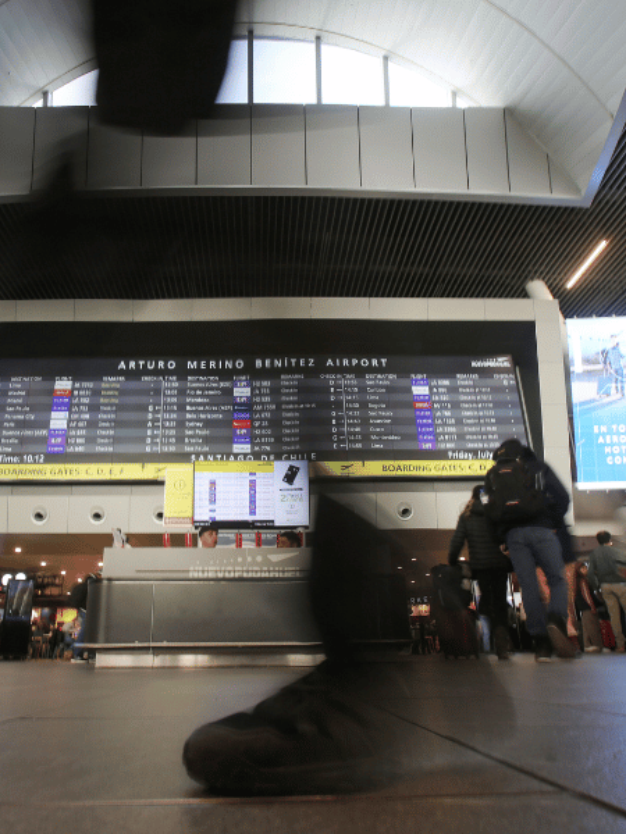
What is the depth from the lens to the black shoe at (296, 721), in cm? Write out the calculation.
Opposite edges: (184, 742), (385, 733)
Actual size parallel to the image plane ≈ 25.9 cm
Apparent size = √((385 − 184)² + (742 − 733)²) = 201 px
Focal length ≈ 750 px
Depth = focal length × actual size ÷ apparent size = 750 × 25.9 ÷ 201 = 96.6 cm
